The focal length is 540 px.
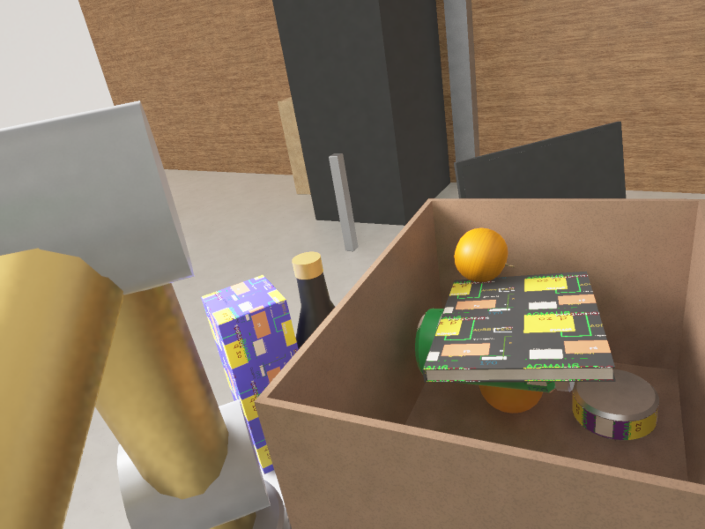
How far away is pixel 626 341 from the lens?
659 millimetres

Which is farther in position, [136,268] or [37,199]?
[136,268]

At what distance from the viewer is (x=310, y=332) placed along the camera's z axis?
56.7 centimetres

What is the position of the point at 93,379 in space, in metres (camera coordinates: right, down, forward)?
(-0.122, 0.054, 0.252)

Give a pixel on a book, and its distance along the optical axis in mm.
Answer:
(521, 332), 479 mm

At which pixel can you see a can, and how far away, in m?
(617, 406), 0.563 m

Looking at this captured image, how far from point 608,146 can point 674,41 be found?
193.5cm

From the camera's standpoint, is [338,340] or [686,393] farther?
[686,393]

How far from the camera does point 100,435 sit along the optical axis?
167.6cm

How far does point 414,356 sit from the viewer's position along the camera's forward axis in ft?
2.150

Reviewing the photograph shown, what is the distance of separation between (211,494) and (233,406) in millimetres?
74

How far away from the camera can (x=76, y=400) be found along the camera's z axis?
0.239 meters

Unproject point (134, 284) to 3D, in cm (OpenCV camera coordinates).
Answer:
(-11.1, 1.0, 27.2)

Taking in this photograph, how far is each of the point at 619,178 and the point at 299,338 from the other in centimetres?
69.6

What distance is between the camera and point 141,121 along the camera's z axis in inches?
10.10

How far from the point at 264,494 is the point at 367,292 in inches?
7.89

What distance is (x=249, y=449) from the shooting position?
1.479ft

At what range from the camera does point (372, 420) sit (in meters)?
0.339
